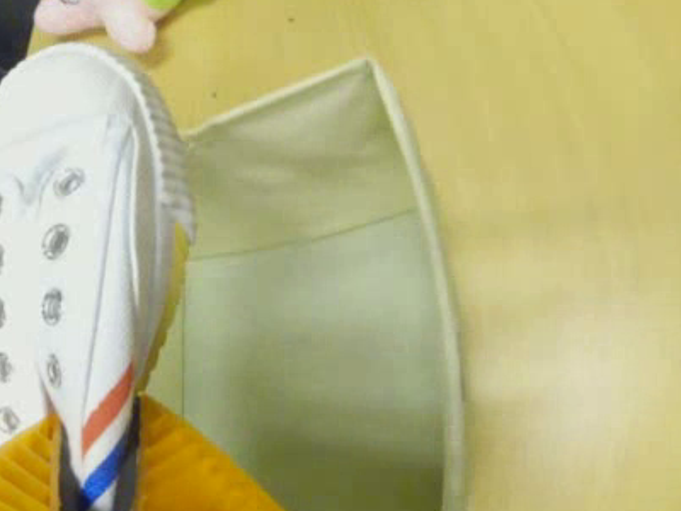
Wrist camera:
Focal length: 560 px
[request] Please report the distance between the lens and the white canvas shoe at (53, 251). (in cm)
[reply] About 12.2 centimeters
[request] Please report the distance between the lens and pixel (375, 447). (in cm)
[reply] About 34.9 centimeters
[request] Please report the distance between the lens and the open storage box at (322, 319). (in cm)
[reply] About 38.8 centimeters
[request] Please report the distance between the lens and pixel (193, 9). (in cm)
[reply] About 52.5 centimeters
[request] Please report the distance between the lens and pixel (348, 237). (in cm)
[reply] About 39.7 centimeters
[request] Please report the distance between the lens and pixel (285, 188). (in cm)
[reply] About 33.7 centimeters
[request] Please compute the straight-line distance between the white canvas shoe at (53, 251) and the open storage box at (322, 319). (in cm)
[reply] About 27.7 centimeters
[request] Tell me the distance from the viewpoint to pixel (24, 365). (in cm)
[reply] About 12.0 centimeters
